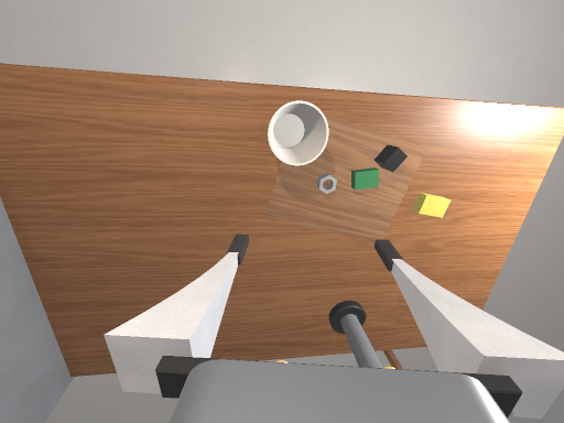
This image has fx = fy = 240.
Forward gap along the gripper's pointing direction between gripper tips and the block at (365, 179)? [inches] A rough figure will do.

12 in

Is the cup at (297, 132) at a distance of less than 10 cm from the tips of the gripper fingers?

no

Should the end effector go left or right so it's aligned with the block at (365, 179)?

right

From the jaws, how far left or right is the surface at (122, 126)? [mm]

left: 290 mm

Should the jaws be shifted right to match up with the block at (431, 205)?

yes

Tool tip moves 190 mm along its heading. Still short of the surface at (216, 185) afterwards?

yes

